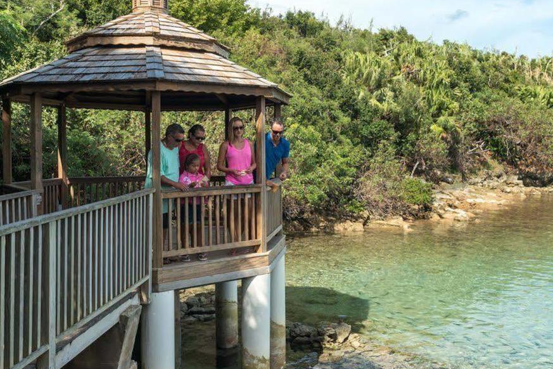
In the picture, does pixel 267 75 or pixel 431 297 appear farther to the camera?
pixel 267 75

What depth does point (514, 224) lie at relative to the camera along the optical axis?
27.2 metres

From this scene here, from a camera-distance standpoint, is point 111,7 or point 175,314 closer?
point 175,314

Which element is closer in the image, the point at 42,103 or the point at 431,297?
the point at 42,103

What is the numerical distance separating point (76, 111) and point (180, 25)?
10.6 metres

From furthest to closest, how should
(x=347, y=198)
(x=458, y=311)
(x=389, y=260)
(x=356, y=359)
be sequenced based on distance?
(x=347, y=198), (x=389, y=260), (x=458, y=311), (x=356, y=359)

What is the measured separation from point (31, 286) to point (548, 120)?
1719 inches

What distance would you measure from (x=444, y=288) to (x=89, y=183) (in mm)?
9829

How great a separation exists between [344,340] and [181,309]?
3.64 meters

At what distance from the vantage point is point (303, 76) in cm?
3147

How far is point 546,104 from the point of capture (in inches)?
1966

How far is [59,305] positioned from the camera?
18.4 feet

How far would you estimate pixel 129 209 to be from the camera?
7.25 m

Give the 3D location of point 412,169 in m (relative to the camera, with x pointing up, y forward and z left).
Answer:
(0.87, 35.37, -7.69)

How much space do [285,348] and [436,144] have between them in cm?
2705

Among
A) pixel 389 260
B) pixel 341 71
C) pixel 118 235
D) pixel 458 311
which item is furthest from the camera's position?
pixel 341 71

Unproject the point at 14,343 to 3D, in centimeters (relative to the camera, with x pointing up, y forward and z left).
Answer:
(-115, 479, 189)

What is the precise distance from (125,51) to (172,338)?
393cm

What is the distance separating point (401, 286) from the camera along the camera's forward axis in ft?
55.2

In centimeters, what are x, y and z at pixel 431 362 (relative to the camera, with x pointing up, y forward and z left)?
(-318, 1142, -280)

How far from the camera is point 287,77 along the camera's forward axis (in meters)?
29.4

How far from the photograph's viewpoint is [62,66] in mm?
8442

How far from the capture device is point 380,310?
48.1 ft
